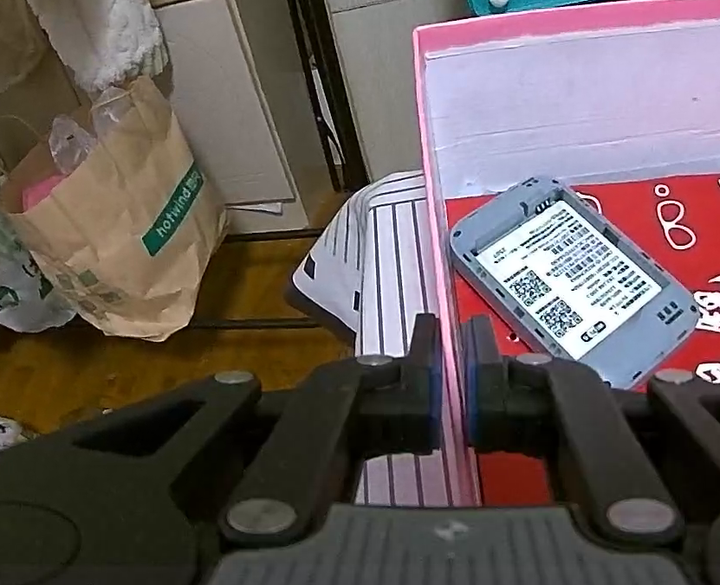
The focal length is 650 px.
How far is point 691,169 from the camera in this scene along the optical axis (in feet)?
0.913

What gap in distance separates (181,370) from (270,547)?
1.175 metres

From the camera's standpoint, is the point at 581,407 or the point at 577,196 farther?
the point at 577,196

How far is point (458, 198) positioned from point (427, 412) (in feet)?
0.684

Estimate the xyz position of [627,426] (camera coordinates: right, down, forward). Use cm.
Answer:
(3.4, 1.9, 7.9)

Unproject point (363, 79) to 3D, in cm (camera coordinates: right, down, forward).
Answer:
(0.2, -33.6, 98.6)

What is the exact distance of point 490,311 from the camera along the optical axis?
0.254 metres

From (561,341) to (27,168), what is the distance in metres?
0.965

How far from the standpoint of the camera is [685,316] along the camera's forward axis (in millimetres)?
225

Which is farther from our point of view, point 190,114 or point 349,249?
point 190,114

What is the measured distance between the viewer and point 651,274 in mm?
238

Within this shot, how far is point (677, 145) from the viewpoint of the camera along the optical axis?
0.888ft

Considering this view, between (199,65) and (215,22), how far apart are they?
0.300 feet

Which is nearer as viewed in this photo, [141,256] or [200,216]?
[141,256]

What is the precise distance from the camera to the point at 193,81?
111.3 centimetres

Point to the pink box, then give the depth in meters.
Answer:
(622, 12), 0.231 meters

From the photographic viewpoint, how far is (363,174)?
1207 mm

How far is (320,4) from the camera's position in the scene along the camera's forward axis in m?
0.954
